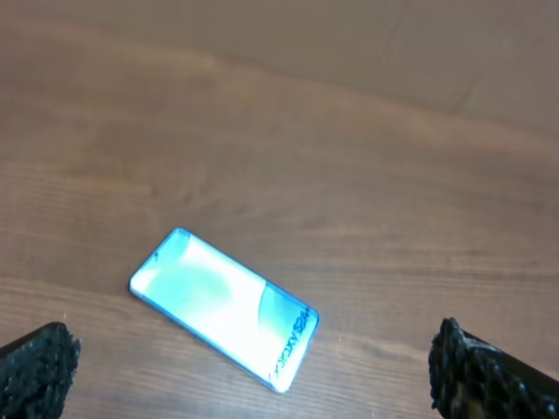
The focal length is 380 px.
- Report the depth value at point (512,208). (Unit: millimetres)
- about 496 mm
- distance from camera to point (226,22) (millimetres)?
- about 506 mm
- Is point (83,178) in excess of 860 mm from the lens? (yes/no)
- no
- What's nearer the camera in this picture, point (464,72) or point (42,253)?
- point (42,253)
